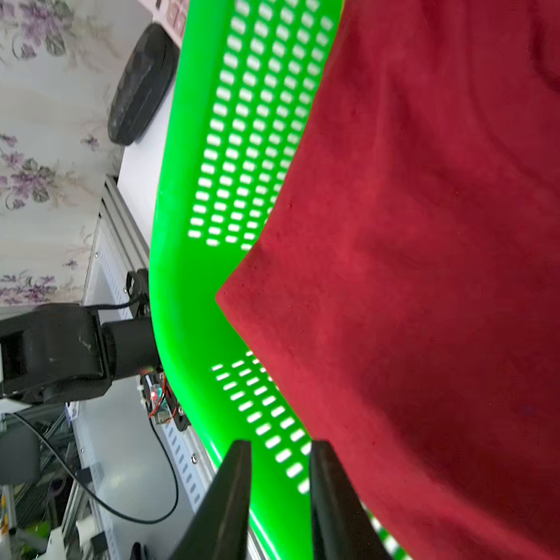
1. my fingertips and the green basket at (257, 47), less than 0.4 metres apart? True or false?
true
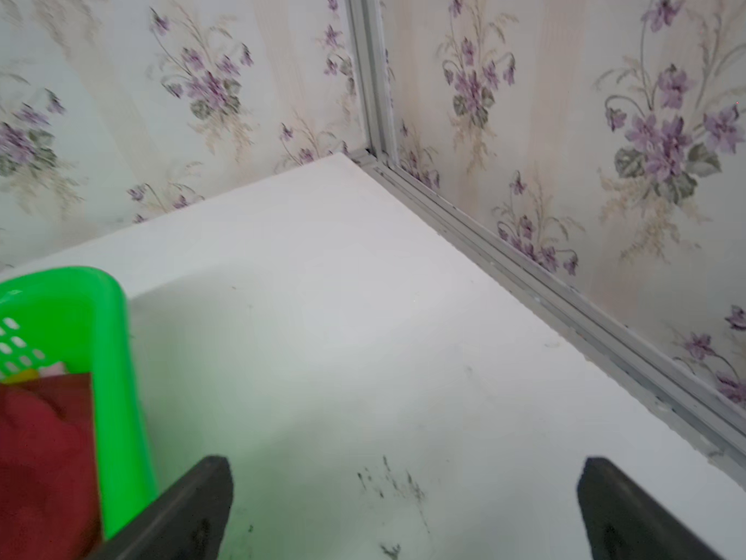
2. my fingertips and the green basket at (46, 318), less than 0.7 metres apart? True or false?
true
